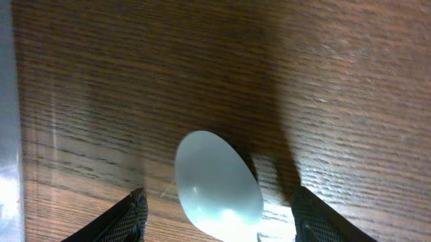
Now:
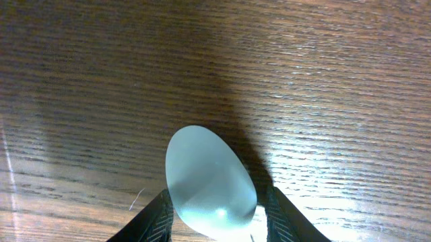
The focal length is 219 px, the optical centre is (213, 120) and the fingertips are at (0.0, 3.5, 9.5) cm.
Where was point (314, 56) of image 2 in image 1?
[367, 64]
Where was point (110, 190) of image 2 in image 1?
[145, 176]
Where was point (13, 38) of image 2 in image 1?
[75, 22]
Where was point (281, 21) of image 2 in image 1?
[338, 26]
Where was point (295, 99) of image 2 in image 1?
[340, 106]
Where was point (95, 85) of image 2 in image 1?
[145, 72]
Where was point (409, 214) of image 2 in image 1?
out of view
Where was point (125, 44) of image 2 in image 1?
[180, 35]
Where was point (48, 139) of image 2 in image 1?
[93, 121]
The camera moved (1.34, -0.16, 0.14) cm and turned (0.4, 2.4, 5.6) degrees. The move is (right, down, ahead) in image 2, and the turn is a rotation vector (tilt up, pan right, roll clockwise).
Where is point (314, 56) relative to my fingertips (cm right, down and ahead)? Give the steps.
In image 1: (367, 64)
Lens distortion: small
Corrected for the turn = (367, 64) rotated by (-0.4, -2.4, -5.6) degrees = (348, 53)
Parallax in x = 348 − 314 = 34 px
Pixels from centre = 348 − 213 = 135 px
Depth = (focal length × move right − pixels from centre × move ahead) / parallax = (219 × 1.34 − 135 × 0.14) / 34 = (293.46 − 18.9) / 34 = 274.56 / 34 = 8.1 cm
Right of the camera = (x − centre x) × depth / focal length = (314 − 213) × 8.1 / 219 = 3.7 cm
Down from the camera = (y − centre y) × depth / focal length = (56 − 120) × 8.1 / 219 = -2.4 cm
From the fingertips = (right, down, depth) − fingertips = (3.7, -2.4, 8.1) − (0.0, 3.5, 9.5) = (3.7, -5.9, -1.4) cm
Between the fingers? no
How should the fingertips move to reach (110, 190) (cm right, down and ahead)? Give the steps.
In image 1: (145, 176)
Lens distortion: small
Corrected for the turn = (145, 176) rotated by (-0.4, -2.4, -5.6) degrees = (141, 185)
Parallax in x = 141 − 110 = 31 px
Pixels from centre = 141 − 213 = -72 px
Depth = (focal length × move right − pixels from centre × move ahead) / parallax = (219 × 1.34 − (-72) × 0.14) / 31 = (293.46 − (-10.08)) / 31 = 303.54 / 31 = 9.8 cm
Right of the camera = (x − centre x) × depth / focal length = (110 − 213) × 9.8 / 219 = -4.6 cm
Down from the camera = (y − centre y) × depth / focal length = (190 − 120) × 9.8 / 219 = 3.1 cm
From the fingertips = (right, down, depth) − fingertips = (-4.6, 3.1, 9.8) − (0.0, 3.5, 9.5) = (-4.6, -0.4, 0.3) cm
Between the fingers? maybe
